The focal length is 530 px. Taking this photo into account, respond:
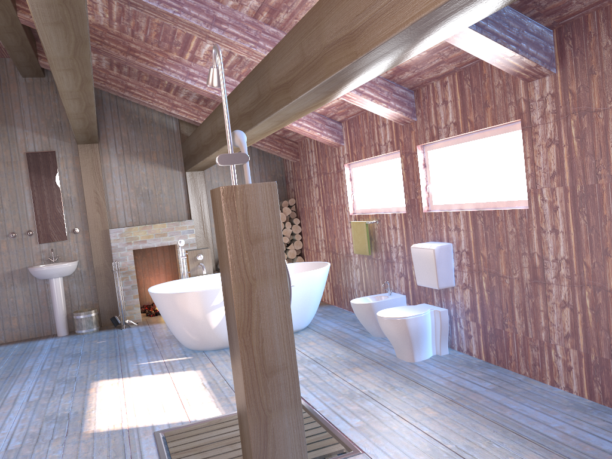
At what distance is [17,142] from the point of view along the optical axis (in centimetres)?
685

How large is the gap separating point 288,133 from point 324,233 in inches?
56.3

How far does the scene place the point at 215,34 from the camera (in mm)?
3993

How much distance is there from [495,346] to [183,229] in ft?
15.6

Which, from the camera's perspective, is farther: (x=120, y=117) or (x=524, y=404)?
(x=120, y=117)

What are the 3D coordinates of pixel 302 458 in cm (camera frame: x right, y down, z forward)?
(-2, 105, 244)

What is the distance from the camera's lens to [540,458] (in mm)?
2590

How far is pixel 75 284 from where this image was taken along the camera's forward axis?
7.11 meters

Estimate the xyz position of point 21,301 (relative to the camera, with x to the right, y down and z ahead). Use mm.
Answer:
(-3693, 936, 6888)

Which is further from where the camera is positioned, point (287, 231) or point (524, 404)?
point (287, 231)

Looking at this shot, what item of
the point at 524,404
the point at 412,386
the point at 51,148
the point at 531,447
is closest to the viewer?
the point at 531,447

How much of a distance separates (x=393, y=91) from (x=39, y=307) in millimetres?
5381

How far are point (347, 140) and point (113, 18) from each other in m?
2.64

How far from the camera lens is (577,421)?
9.62 feet

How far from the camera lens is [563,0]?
9.24ft

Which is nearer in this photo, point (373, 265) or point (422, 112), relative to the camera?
point (422, 112)

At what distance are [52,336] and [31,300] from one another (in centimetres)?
54

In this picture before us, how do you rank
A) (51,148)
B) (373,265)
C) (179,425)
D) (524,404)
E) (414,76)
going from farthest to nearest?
1. (51,148)
2. (373,265)
3. (414,76)
4. (179,425)
5. (524,404)

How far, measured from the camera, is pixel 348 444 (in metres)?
2.94

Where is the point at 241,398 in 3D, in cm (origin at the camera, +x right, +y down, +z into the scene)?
(-30, 78, 244)

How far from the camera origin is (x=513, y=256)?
11.9 feet

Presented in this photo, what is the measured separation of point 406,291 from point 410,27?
3.42 meters

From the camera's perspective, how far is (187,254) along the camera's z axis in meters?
6.17
